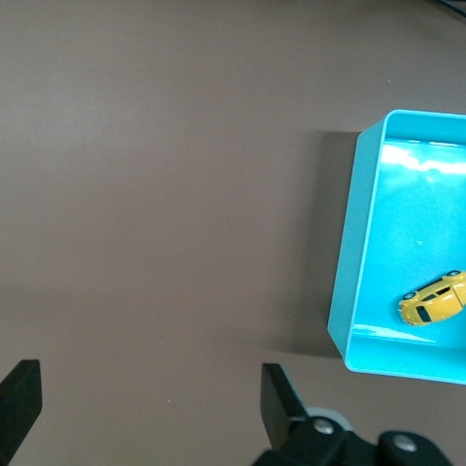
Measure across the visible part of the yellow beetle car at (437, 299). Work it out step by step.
True size ≈ 5.1 cm
Edge pixels: (429, 283), (447, 317)
Size in the image = sqrt((447 - 429)^2 + (317 - 283)^2) = 38 px
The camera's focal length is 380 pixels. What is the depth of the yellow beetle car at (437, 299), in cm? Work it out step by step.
Depth = focal length * true size / size in the image = 380 * 5.1 / 38 = 51.0 cm
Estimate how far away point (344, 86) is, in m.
0.53
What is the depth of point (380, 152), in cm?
42.1
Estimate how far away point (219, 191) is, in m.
0.56
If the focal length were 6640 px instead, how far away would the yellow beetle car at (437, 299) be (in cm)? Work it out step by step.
Depth = focal length * true size / size in the image = 6640 * 5.1 / 38 = 891.2 cm
